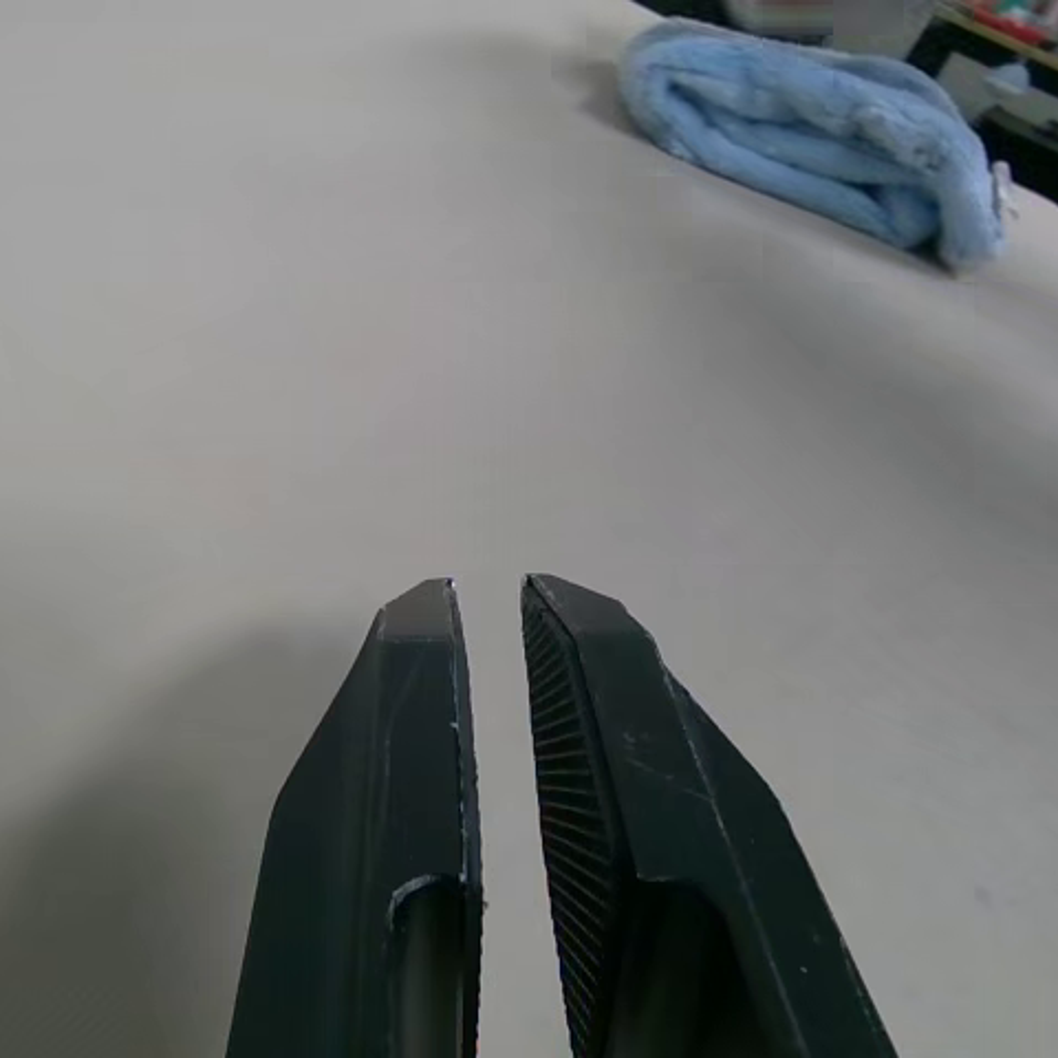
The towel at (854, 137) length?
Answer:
about 151 millimeters
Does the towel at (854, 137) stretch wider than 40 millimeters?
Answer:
yes
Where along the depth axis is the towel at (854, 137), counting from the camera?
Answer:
about 329 millimeters
